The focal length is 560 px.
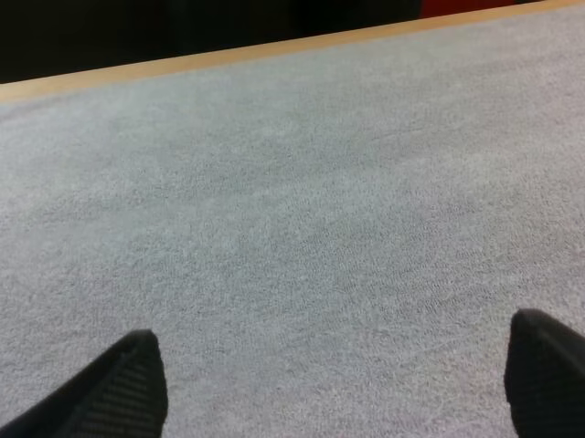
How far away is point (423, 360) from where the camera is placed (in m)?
0.332

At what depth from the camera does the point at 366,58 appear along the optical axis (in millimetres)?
623

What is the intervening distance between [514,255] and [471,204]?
2.32 inches

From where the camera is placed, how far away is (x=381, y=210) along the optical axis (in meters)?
0.433

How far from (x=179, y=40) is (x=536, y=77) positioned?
0.402 m

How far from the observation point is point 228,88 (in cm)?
57.6

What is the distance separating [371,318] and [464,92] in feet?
1.041

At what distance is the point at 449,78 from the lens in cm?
59.0

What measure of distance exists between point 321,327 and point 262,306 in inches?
1.65

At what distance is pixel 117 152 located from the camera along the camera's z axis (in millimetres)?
498

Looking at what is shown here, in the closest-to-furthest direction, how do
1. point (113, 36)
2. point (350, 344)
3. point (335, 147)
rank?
1. point (350, 344)
2. point (335, 147)
3. point (113, 36)

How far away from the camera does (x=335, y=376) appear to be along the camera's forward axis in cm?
32.6

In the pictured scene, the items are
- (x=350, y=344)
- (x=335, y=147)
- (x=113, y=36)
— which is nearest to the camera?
(x=350, y=344)

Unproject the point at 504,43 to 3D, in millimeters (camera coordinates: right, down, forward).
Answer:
(232, -216, 652)

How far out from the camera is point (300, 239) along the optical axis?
1.348ft

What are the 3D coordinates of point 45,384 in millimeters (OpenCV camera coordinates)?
(-152, 92, 329)

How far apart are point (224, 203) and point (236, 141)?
0.086 metres

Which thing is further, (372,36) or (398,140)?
(372,36)

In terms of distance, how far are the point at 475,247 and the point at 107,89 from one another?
404mm

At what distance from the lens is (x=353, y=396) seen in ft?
1.037

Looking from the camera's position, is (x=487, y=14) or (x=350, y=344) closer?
(x=350, y=344)

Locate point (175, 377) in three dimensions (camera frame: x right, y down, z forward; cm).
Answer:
(-7.6, 8.7, 32.9)

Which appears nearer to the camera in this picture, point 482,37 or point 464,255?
point 464,255
